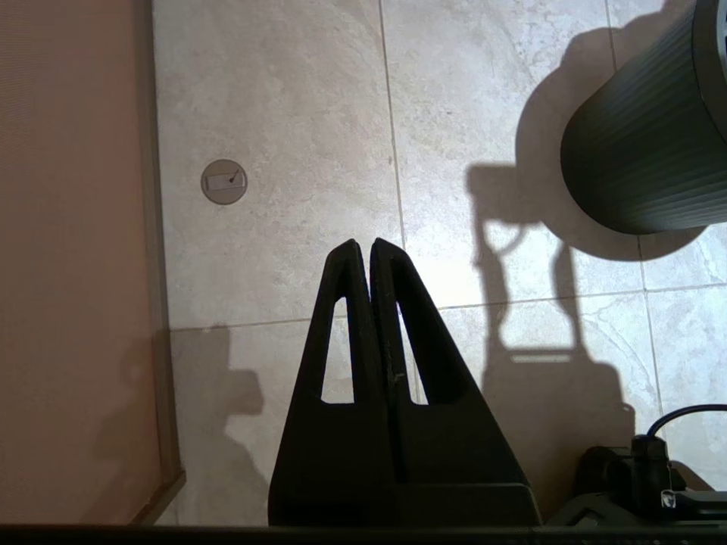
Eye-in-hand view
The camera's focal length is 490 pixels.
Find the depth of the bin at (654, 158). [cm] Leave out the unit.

49.4

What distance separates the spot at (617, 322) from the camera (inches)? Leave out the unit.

26.2

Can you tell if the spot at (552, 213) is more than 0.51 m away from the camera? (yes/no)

Yes

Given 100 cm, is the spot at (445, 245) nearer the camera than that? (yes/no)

Yes

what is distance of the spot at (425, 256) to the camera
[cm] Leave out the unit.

65.2

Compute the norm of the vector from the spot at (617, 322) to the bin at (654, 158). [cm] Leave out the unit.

24.9

